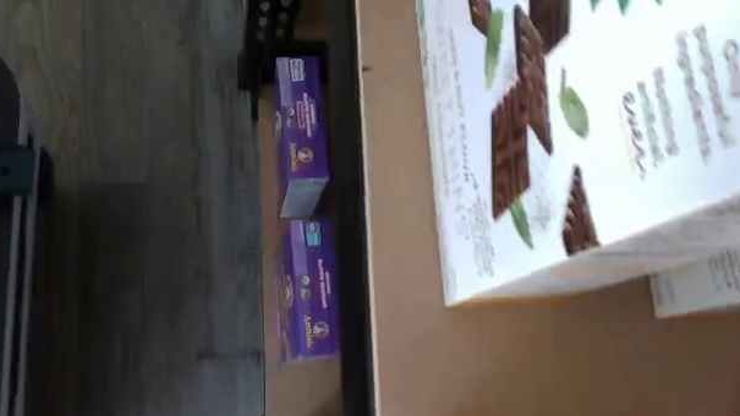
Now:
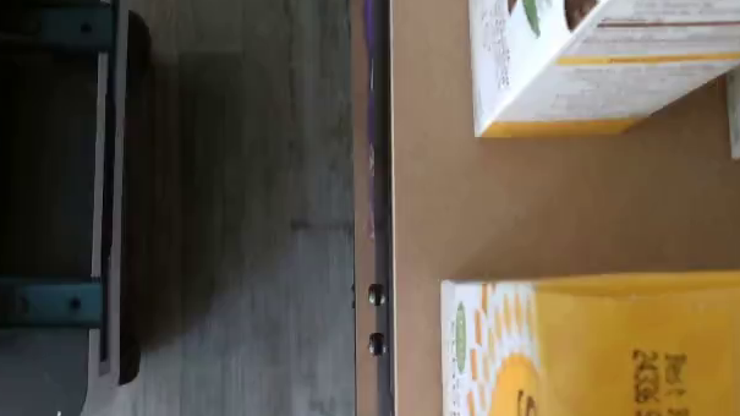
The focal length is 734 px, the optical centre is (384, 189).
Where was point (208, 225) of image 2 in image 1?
[108, 360]
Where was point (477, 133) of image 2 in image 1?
[448, 303]
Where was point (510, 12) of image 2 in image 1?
[496, 219]
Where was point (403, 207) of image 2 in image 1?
[386, 373]
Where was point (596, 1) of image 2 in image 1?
[597, 243]
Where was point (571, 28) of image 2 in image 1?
[570, 254]
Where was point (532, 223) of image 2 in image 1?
[499, 382]
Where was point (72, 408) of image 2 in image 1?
out of view
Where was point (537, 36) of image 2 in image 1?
[530, 248]
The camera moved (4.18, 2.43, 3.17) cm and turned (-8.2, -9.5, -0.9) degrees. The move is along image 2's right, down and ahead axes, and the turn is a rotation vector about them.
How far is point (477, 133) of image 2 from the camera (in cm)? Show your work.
Same point in image 1: (448, 303)
Lens distortion: small
With the camera's turn undone = (448, 303) rotated by (8.2, 9.5, 0.9) degrees = (571, 201)
Shift in x = 571 - 477 = 94 px
Pixels from centre = 571 - 384 = 187 px
Depth = (focal length * move right - pixels from centre * move ahead) / shift = (734 * 4.18 - 187 * 3.17) / 94 = (3068.12 - 592.79) / 94 = 2475.33 / 94 = 26.3 cm
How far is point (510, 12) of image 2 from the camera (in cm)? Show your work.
Same point in image 1: (496, 219)
Lens distortion: small
With the camera's turn undone = (496, 219) rotated by (8.2, 9.5, 0.9) degrees = (626, 115)
Shift in x = 626 - 510 = 116 px
Pixels from centre = 626 - 384 = 242 px
Depth = (focal length * move right - pixels from centre * move ahead) / shift = (734 * 4.18 - 242 * 3.17) / 116 = (3068.12 - 767.14) / 116 = 2300.98 / 116 = 19.8 cm
